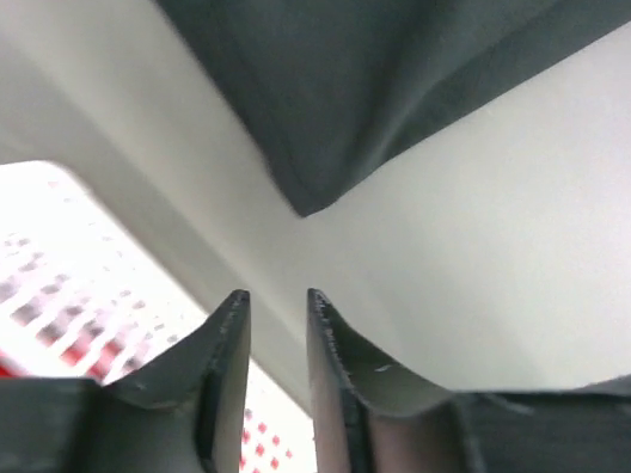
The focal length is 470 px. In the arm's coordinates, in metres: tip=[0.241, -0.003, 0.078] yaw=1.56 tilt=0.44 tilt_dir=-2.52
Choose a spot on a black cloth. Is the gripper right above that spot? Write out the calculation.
Black cloth: at (343, 56)
Spot straight below the gripper: (320, 210)
Error right in the picture ≈ 0.006 m
Error up in the picture ≈ 0.065 m
Picture right, in the arm's axes = (cos(yaw), sin(yaw)) = (cos(1.56), sin(1.56)) = (0.011, 1.000)
Picture up, in the arm's axes = (-sin(yaw), cos(yaw)) = (-1.000, 0.011)
Move = error right * picture right + error up * picture up = 0.006 * (0.011, 1.000) + 0.065 * (-1.000, 0.011) = (-0.065, 0.007) m
New position = tip + move = (0.241, -0.003) + (-0.065, 0.007) = (0.176, 0.004) m
Length of the move = sqrt((-0.065)^2 + 0.007^2) = 0.065 m
Lined up (within 0.02 m)? 0.065 >= 0.02, so no
